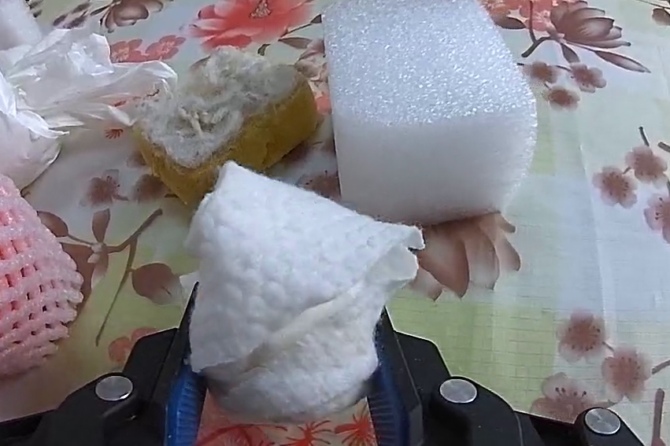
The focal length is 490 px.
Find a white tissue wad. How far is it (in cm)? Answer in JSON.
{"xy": [300, 276], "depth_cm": 8.4}
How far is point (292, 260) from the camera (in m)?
0.087
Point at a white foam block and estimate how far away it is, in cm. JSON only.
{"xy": [435, 119], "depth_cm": 12.5}
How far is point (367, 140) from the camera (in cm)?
13.2
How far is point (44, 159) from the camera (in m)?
0.202
